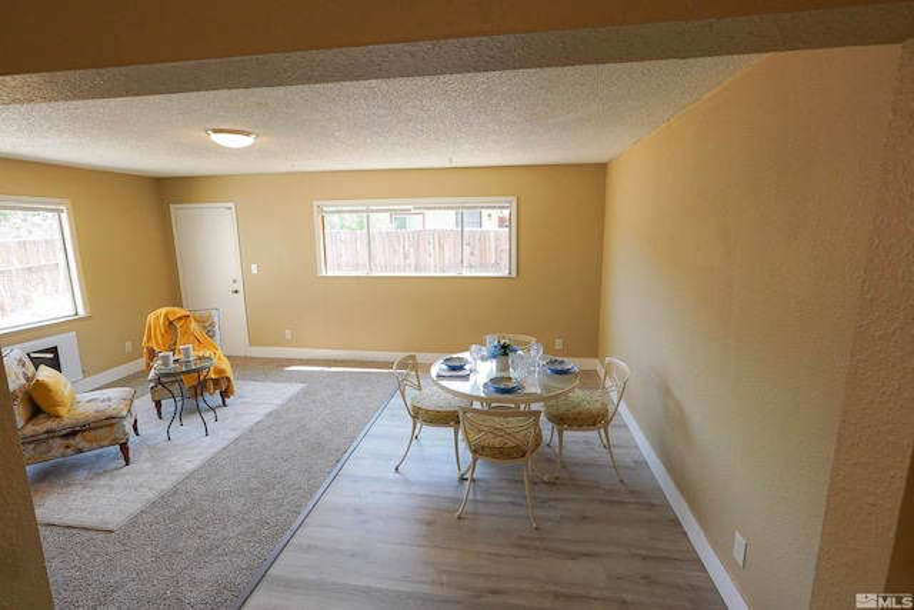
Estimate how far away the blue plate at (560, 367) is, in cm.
289.7
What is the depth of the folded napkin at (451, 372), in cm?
282.0
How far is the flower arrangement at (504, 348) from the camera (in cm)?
280.5
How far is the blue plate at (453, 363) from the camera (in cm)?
297.1
